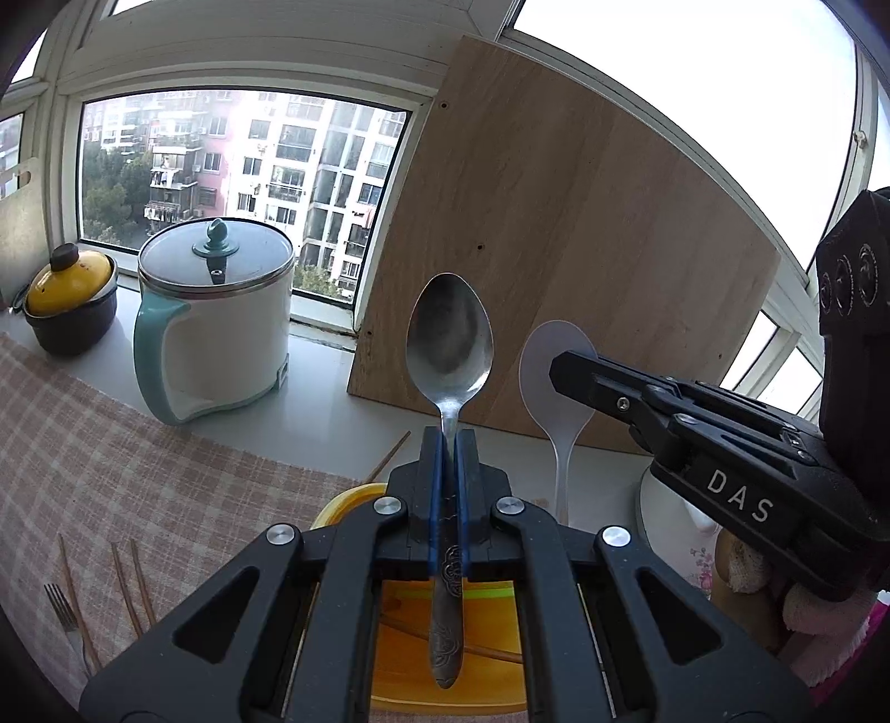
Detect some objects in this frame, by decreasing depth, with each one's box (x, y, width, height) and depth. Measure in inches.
wooden board: [348, 37, 431, 400]; 11.6 in
white electric pot: [134, 219, 160, 206]; 9.4 in

